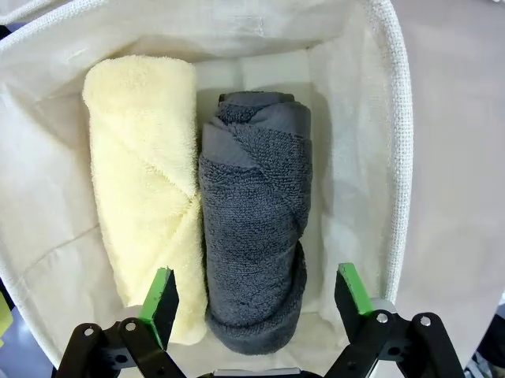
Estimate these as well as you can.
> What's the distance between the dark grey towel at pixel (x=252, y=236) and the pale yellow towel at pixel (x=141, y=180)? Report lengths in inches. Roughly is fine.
3
